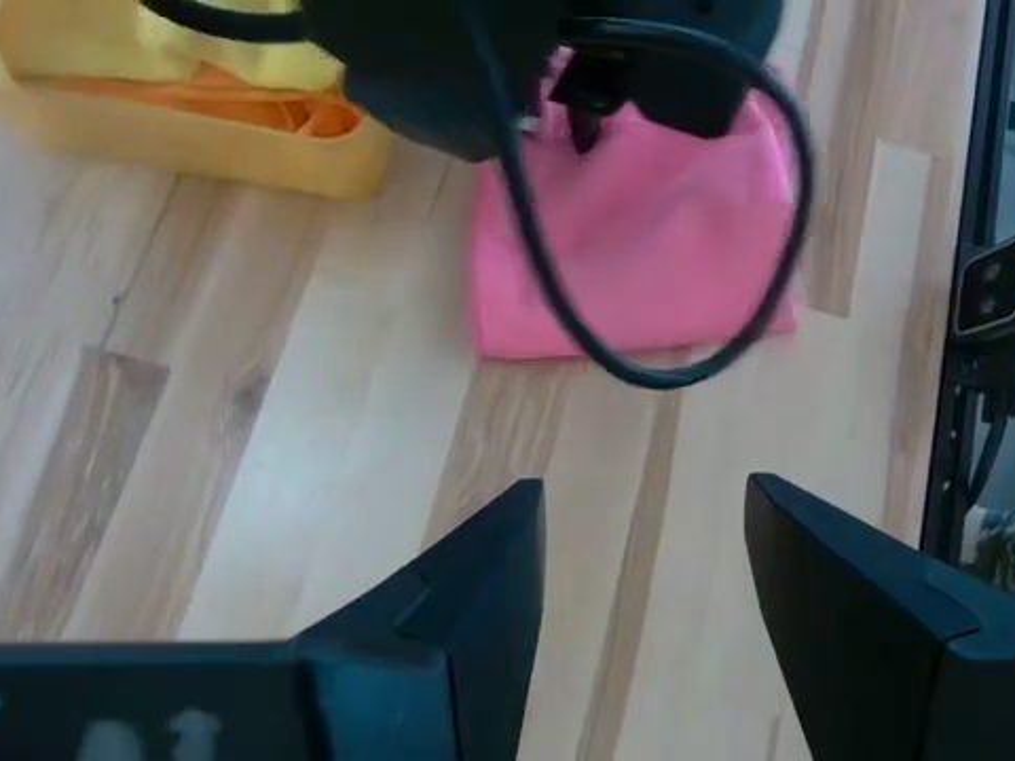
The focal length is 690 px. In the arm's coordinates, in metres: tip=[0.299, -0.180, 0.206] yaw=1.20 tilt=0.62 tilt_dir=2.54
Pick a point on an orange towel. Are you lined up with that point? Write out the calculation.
Orange towel: at (248, 96)
Where the gripper would land if lowered straight down: (527, 546)
Error right in the image ~ -0.124 m
Error up in the image ~ 0.177 m
Image right, in the arm's axes = (cos(yaw), sin(yaw)) = (cos(1.20), sin(1.20)) = (0.362, 0.932)
Image up, in the arm's axes = (-sin(yaw), cos(yaw)) = (-0.932, 0.362)
Move = error right * image right + error up * image up = -0.124 * (0.362, 0.932) + 0.177 * (-0.932, 0.362) = (-0.210, -0.051) m
Goal = tip + move = (0.299, -0.180) + (-0.210, -0.051) = (0.089, -0.231) m
Distance to move = sqrt((-0.210)**2 + (-0.051)**2) = 0.216 m
Lined up (within 0.02 m)? 0.216 >= 0.02, so no
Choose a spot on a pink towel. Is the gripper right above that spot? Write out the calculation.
Pink towel: at (637, 233)
Where the gripper would land if lowered straight down: (527, 546)
Error right in the image ~ 0.050 m
Error up in the image ~ 0.151 m
Image right, in the arm's axes = (cos(yaw), sin(yaw)) = (cos(1.20), sin(1.20)) = (0.362, 0.932)
Image up, in the arm's axes = (-sin(yaw), cos(yaw)) = (-0.932, 0.362)
Move = error right * image right + error up * image up = 0.050 * (0.362, 0.932) + 0.151 * (-0.932, 0.362) = (-0.123, 0.101) m
Goal = tip + move = (0.299, -0.180) + (-0.123, 0.101) = (0.176, -0.079) m
Distance to move = sqrt((-0.123)**2 + 0.101**2) = 0.159 m
Lined up (within 0.02 m)? 0.159 >= 0.02, so no
